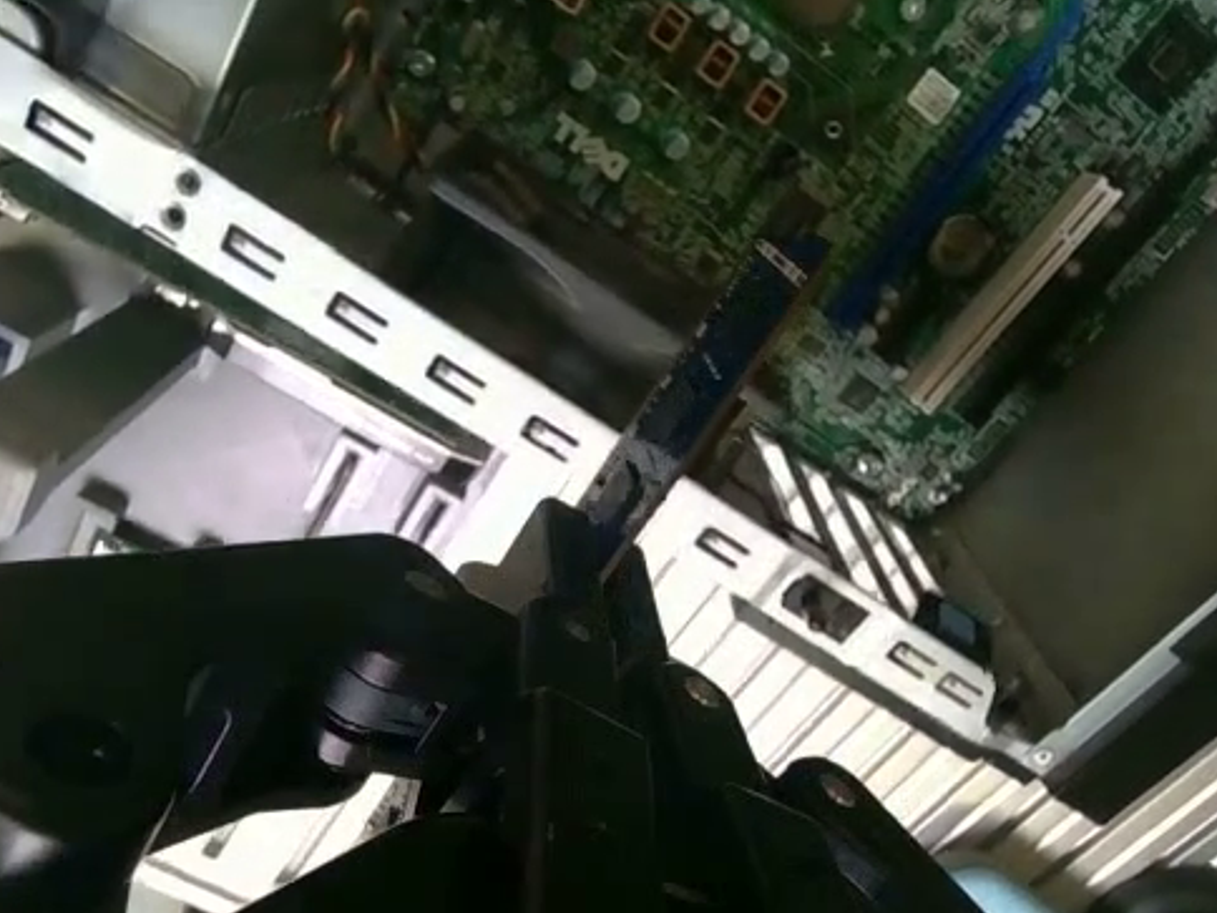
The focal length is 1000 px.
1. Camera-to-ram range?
It's 13.9 cm away.
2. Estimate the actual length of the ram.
I'd say 5.0 cm.
